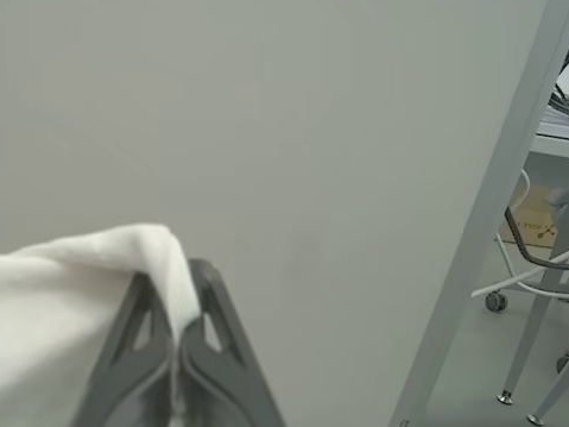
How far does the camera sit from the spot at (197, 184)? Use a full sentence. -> The spot at (197, 184) is at a depth of 52.7 centimetres.
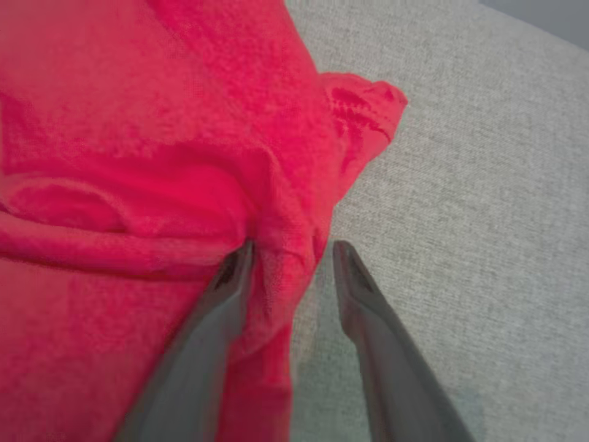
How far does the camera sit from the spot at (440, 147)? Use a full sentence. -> The spot at (440, 147) is at a depth of 13.8 centimetres.
